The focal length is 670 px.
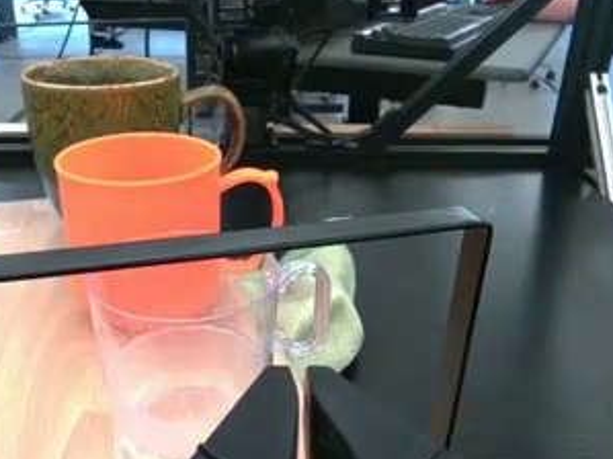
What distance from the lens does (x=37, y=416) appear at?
30.3 cm

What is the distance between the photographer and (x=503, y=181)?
74.9cm

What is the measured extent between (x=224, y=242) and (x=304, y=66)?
926 millimetres

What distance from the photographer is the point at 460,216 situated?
6.86 inches

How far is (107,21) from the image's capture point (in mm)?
1198

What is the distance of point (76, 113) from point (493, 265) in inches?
13.81

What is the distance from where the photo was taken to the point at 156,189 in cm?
31.6

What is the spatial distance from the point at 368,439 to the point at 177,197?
0.26m

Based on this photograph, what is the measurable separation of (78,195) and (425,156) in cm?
54.4

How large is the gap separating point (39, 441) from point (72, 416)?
0.066 feet

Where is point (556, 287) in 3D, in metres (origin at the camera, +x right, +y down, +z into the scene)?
(0.192, 0.047, 0.535)

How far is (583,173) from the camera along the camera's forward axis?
0.78 m

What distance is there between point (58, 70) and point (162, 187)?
0.20m

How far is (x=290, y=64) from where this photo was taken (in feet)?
2.48

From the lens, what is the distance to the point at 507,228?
0.64 meters

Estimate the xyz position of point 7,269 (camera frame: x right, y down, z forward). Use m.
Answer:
(-0.066, 0.009, 0.139)

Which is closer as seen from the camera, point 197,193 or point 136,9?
point 197,193

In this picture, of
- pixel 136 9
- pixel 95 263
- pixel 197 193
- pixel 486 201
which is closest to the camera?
pixel 95 263

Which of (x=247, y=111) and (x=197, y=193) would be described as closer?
(x=197, y=193)

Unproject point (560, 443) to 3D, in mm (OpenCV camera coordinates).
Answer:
(140, 119, 375)

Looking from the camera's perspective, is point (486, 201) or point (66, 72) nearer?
point (66, 72)

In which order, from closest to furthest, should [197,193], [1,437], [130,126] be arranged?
1. [1,437]
2. [197,193]
3. [130,126]

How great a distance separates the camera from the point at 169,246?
0.15 m
